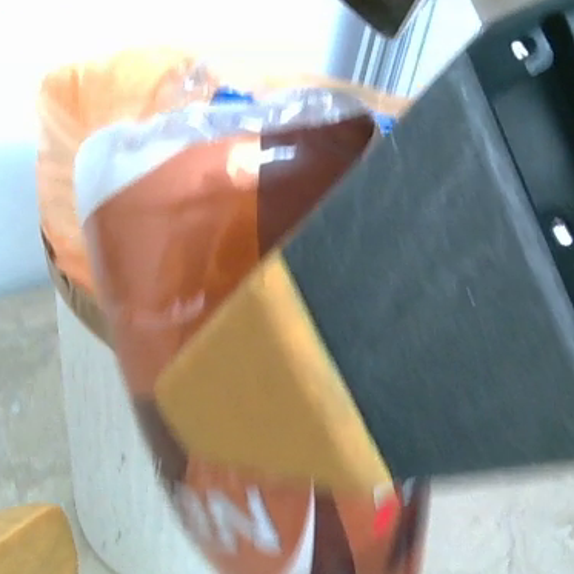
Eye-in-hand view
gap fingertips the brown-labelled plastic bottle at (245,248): 4.8 cm
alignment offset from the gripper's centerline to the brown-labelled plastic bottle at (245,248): 2.0 cm left, then 3.8 cm up
